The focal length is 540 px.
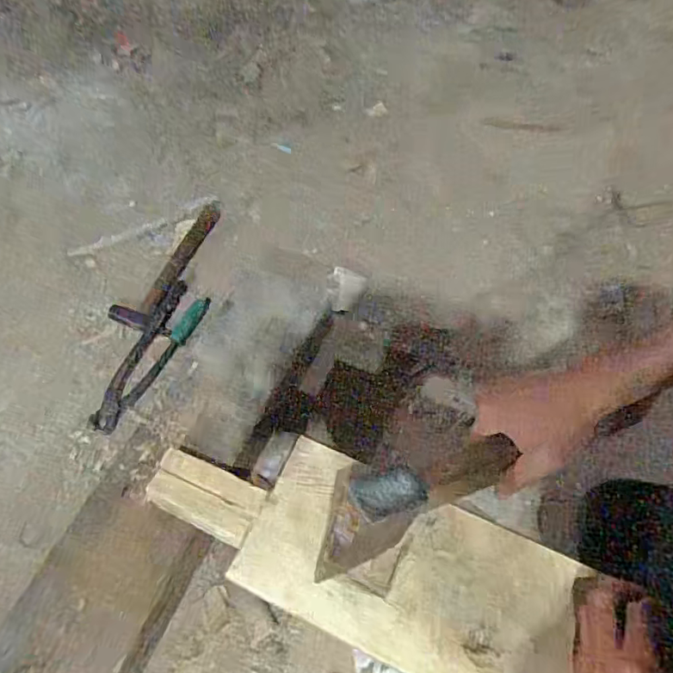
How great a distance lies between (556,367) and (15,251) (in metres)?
0.778

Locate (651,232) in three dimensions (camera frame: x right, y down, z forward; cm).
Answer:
(45.1, -14.9, 77.9)

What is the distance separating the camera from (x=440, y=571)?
0.450m

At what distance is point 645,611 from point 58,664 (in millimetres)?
470

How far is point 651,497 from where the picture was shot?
45.1 cm

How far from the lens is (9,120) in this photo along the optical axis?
3.068ft

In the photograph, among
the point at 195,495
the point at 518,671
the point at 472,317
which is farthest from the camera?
the point at 472,317

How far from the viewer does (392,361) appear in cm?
67.7

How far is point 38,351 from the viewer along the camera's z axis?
709 mm

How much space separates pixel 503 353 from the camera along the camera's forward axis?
692 mm

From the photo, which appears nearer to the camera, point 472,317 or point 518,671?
point 518,671

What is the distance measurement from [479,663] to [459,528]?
99 millimetres

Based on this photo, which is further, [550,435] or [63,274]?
[63,274]

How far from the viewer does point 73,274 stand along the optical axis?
0.765 meters

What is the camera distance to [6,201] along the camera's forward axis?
0.858 metres

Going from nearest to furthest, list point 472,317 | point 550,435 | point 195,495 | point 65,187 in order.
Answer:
1. point 195,495
2. point 550,435
3. point 472,317
4. point 65,187

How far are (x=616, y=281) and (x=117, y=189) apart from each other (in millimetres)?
771

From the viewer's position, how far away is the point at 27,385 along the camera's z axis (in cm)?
68.8

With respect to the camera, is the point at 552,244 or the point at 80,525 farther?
the point at 552,244

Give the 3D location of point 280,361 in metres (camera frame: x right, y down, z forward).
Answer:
(-0.065, 0.029, 0.625)

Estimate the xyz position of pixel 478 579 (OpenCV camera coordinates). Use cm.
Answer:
(11.6, 20.0, 44.6)

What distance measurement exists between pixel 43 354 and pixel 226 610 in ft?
1.335

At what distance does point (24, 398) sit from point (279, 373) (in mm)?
333
